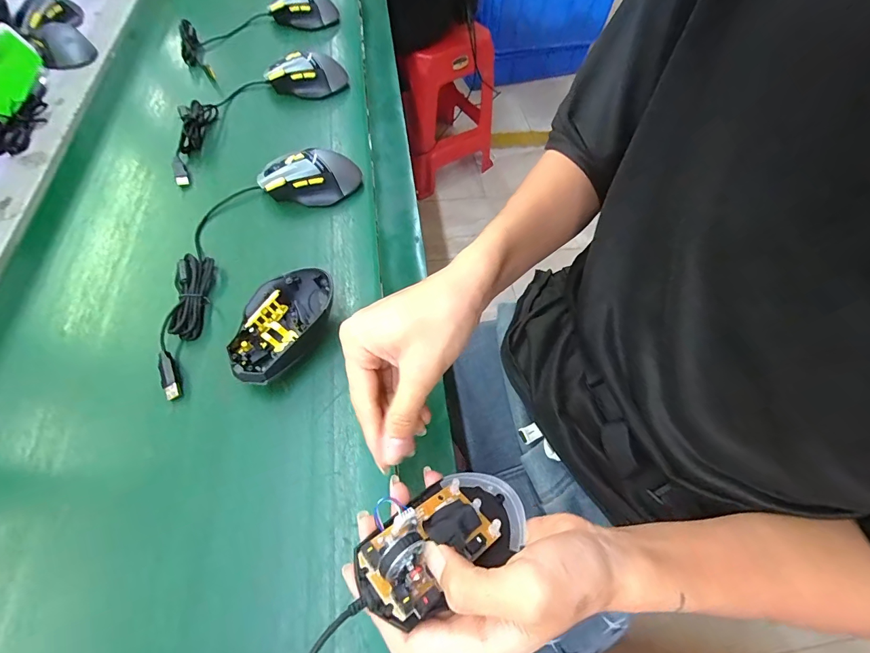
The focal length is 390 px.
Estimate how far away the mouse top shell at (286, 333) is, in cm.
36.7
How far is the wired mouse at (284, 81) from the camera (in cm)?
55.9
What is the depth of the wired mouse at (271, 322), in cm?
42.6
